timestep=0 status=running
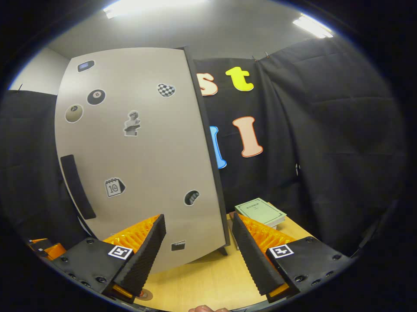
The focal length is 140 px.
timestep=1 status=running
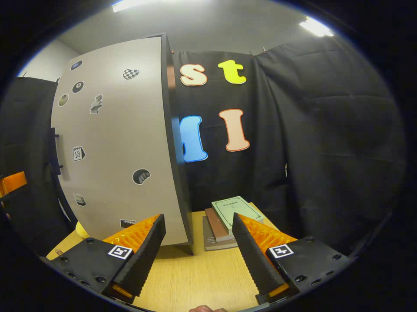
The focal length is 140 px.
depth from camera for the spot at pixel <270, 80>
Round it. 32 inches
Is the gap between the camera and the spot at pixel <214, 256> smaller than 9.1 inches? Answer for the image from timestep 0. No
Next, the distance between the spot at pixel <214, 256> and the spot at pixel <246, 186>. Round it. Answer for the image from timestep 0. 23 inches
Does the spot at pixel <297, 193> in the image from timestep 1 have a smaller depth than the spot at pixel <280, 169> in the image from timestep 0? Yes
